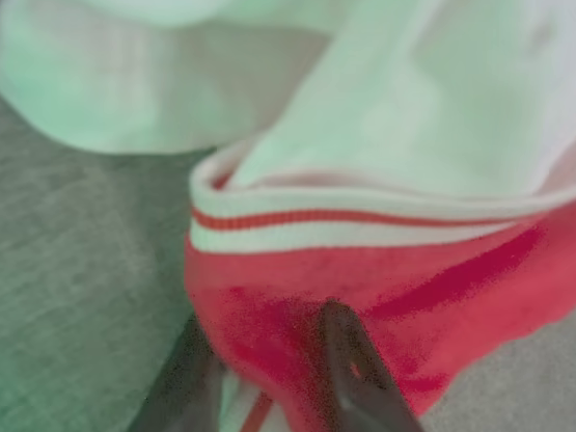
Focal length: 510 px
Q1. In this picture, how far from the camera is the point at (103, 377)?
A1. 86mm.

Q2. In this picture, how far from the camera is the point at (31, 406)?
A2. 82mm.

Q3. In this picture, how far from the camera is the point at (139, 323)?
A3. 87mm.

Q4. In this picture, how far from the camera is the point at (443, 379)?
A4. 116mm.

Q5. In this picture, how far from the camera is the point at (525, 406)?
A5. 145mm.

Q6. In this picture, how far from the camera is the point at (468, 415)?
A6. 133mm.

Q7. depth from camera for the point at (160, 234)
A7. 86mm.

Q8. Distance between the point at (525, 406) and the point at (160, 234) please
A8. 120mm.

